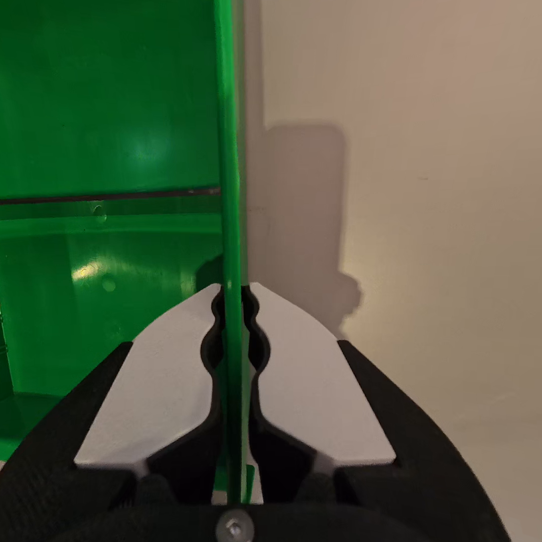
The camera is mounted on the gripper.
Q: Next: depth of the empty green bin at (89,97) minus depth of the thin dark divider at (39,199).
a: 41 mm
b: 99 mm
c: 26 mm
d: 63 mm
A: a
Q: Next: depth of the spot at (471,161) minus depth of the spot at (223,349).
a: 69 mm
b: 140 mm
c: 98 mm
d: 198 mm
A: a
Q: Next: depth of the spot at (351,358) minus depth of the spot at (331,456).
A: 28 mm
Q: Compute the norm of the vector from the thin dark divider at (39,199) to the empty green bin at (89,97).
a: 76 mm
b: 44 mm
c: 26 mm
A: a
Q: I want to know how far the spot at (537,293) is from the camera.
a: 31 mm
b: 56 mm
c: 102 mm
d: 183 mm
A: d
Q: Quick one: depth of the spot at (219,226)?
a: 185 mm
b: 127 mm
c: 392 mm
d: 269 mm
A: a
Q: Tell me the distance between the camera and the spot at (267,94).
a: 97 mm
b: 362 mm
c: 187 mm
A: c
